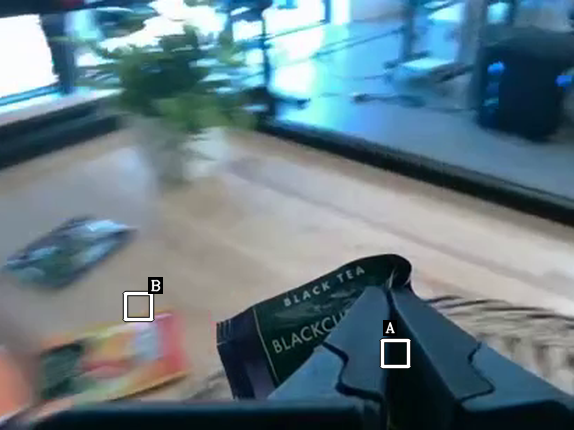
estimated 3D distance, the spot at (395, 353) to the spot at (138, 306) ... 0.27 meters
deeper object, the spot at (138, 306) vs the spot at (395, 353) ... the spot at (138, 306)
